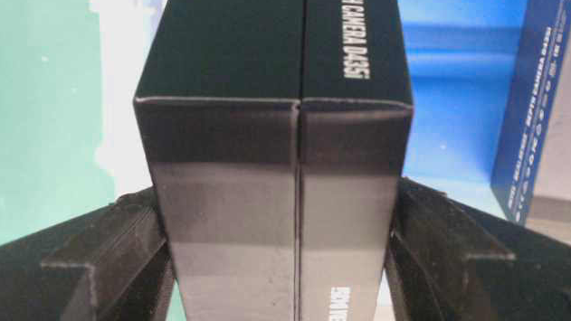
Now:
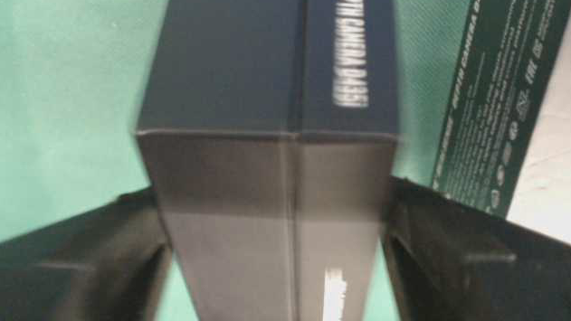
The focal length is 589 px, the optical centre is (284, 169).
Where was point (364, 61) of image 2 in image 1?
moved
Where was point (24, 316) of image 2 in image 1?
on the gripper
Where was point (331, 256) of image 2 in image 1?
out of view
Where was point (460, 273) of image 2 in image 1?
on the gripper
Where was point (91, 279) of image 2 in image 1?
on the gripper
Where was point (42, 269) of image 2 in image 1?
on the gripper
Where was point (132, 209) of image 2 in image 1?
on the gripper
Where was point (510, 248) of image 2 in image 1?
on the gripper
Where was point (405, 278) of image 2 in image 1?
on the gripper
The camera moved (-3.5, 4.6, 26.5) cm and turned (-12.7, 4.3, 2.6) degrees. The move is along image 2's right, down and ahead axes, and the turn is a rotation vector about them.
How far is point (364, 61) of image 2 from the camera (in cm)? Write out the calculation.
Same point in image 1: it moved, so can't triangulate
Depth ≈ 10.4 cm
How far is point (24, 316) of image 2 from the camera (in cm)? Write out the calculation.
Same point in image 1: it moves with the camera, so can't triangulate
Depth ≈ 8.0 cm
